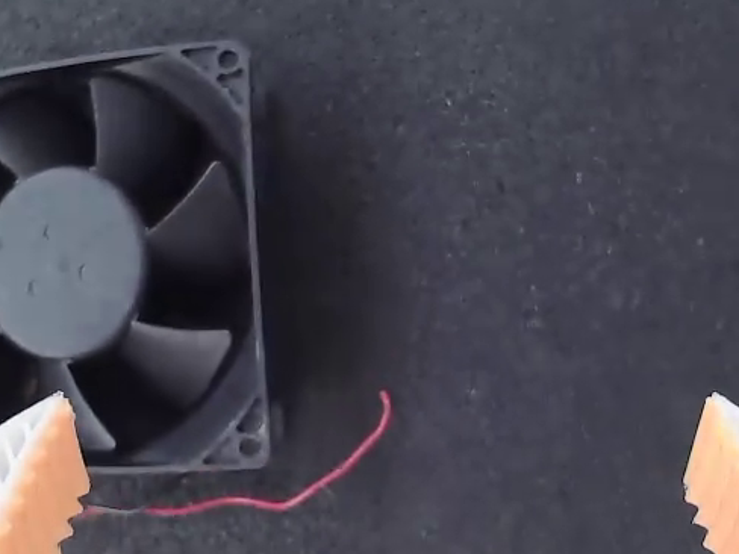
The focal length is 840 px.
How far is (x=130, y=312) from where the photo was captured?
0.573ft

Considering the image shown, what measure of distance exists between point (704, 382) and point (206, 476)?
132 mm

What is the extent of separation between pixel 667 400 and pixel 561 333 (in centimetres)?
3.5

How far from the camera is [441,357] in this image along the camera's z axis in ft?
0.669

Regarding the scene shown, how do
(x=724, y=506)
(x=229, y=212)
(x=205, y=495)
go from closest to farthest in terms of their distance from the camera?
(x=724, y=506), (x=229, y=212), (x=205, y=495)

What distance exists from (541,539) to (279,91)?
133 millimetres

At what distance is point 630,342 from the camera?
205 mm

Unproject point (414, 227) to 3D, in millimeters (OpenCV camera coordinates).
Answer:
(11, -12, 205)

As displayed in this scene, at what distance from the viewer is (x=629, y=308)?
0.674ft

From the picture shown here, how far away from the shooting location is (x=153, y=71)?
0.584 ft

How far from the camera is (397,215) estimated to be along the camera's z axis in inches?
8.09

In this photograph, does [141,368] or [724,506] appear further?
[141,368]

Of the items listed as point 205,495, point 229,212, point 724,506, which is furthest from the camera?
point 205,495

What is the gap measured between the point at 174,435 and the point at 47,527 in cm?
6.6

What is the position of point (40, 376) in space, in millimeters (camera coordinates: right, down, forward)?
(-77, 23, 179)

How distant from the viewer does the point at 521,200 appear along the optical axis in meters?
0.206

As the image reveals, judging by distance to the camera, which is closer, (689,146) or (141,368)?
(141,368)

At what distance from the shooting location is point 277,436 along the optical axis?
0.653 feet

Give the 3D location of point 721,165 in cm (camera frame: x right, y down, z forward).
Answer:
(9.6, -3.1, 20.8)

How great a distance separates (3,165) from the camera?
178 mm

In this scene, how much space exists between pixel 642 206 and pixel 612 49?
0.044 meters
